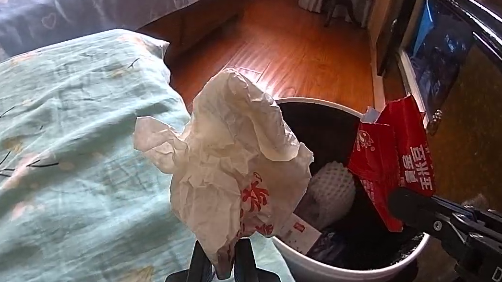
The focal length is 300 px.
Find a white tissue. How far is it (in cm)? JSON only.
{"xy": [239, 168], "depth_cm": 10.6}
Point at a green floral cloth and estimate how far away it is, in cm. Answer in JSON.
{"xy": [7, 209], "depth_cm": 16.3}
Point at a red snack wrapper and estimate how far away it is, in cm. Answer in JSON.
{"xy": [402, 114], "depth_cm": 13.2}
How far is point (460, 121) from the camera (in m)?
0.36
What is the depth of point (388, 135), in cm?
14.1
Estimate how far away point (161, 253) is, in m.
0.15
